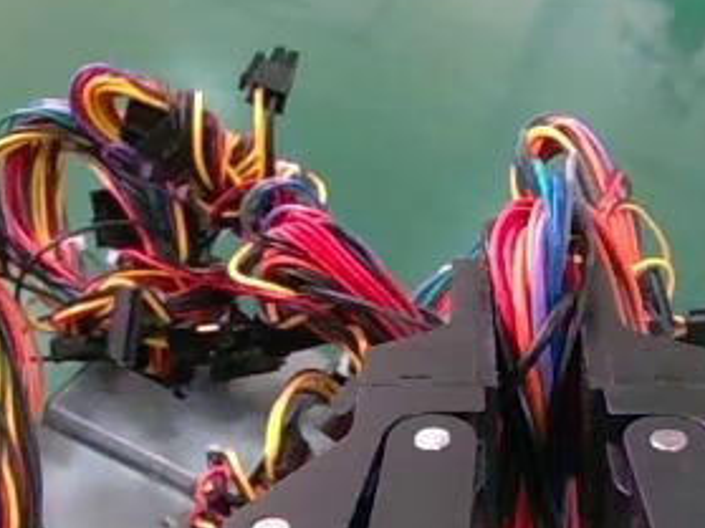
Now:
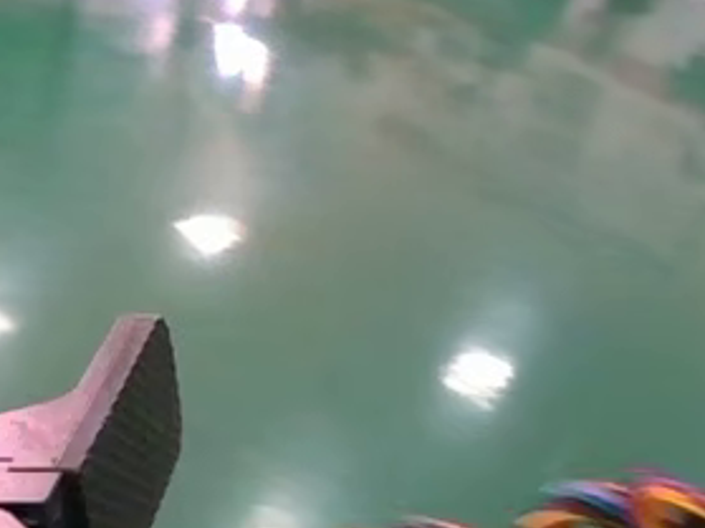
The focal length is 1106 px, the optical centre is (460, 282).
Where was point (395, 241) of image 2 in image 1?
[45, 9]
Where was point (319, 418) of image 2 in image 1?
out of view
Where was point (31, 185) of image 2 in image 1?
out of view
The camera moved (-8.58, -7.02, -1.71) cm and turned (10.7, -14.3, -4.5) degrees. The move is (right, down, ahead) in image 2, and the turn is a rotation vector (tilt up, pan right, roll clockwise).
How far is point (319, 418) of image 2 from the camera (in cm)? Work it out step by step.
In image 1: out of view, so can't triangulate
Depth ≈ 192.1 cm
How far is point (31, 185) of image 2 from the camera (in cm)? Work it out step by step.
In image 1: out of view, so can't triangulate
Depth ≈ 235.7 cm
